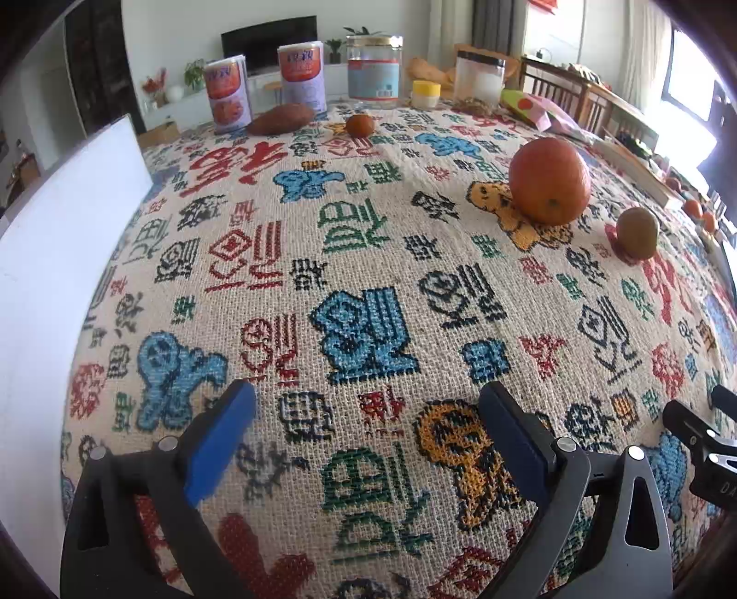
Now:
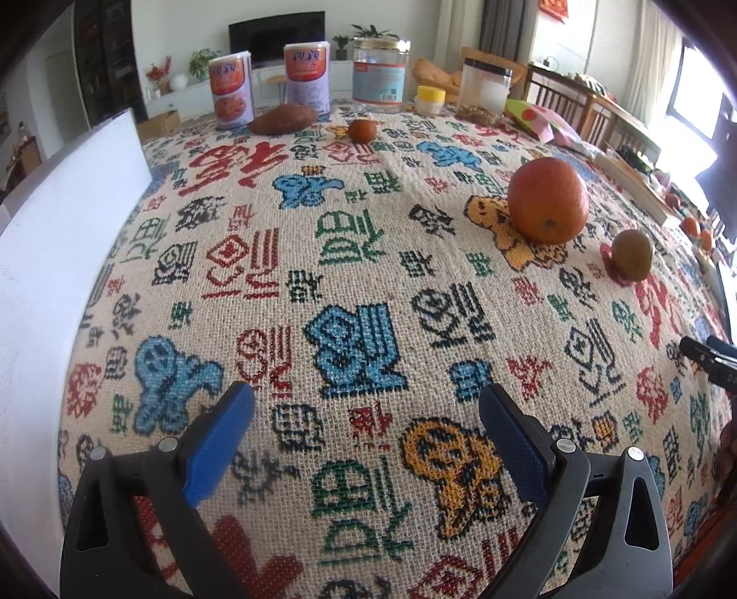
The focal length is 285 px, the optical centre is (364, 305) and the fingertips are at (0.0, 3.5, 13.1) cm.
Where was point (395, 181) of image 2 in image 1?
[396, 170]
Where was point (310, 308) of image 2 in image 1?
[315, 295]
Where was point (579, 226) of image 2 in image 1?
[582, 204]
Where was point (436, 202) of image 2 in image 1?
[438, 189]
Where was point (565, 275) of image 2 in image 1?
[572, 255]
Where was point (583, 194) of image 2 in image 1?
[584, 172]
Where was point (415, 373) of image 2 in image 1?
[426, 355]
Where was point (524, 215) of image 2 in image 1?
[527, 195]
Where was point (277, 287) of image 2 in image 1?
[281, 277]
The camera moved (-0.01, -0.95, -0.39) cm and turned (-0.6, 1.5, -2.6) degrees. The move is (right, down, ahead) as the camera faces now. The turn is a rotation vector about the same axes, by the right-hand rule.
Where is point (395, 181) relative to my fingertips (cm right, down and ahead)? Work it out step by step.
Match in image 1: (396, 170)
Lens distortion: too large to triangulate
Depth by eye: about 22.5 cm
Right of the camera: about 2.6 cm
Down from the camera: about -10.5 cm
From the fingertips = (right, down, depth) - fingertips = (2.6, -10.5, 22.5) - (0.0, 3.5, 13.1) = (2.6, -14.0, 9.4) cm
Would closing now pinch that exact spot? no
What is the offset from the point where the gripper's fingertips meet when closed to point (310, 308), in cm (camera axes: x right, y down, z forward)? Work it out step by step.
Match in image 1: (315, 295)
Lens distortion: small
Without the rotation = (315, 295) rotated by (0.6, -1.5, 2.6) degrees = (308, 290)
Parallax in y = 290 - 308 = -18 px
Pixels from centre = 290 - 305 = -15 px
Depth = (focal length * move down - pixels from centre * move ahead) / parallax = (285 * (-0.95) - (-15) * (-0.39)) / (-18) = (-270.75 - 5.85) / (-18) = -276.6 / (-18) = 15.4 cm
Right of the camera = (x - centre x) * depth / focal length = (310 - 364) * 15.4 / 285 = -2.9 cm
Down from the camera = (y - centre y) * depth / focal length = (308 - 305) * 15.4 / 285 = 0.2 cm
From the fingertips = (right, down, depth) - fingertips = (-2.9, 0.2, 15.4) - (0.0, 3.5, 13.1) = (-2.9, -3.3, 2.3) cm
Would closing now pinch that exact spot? no
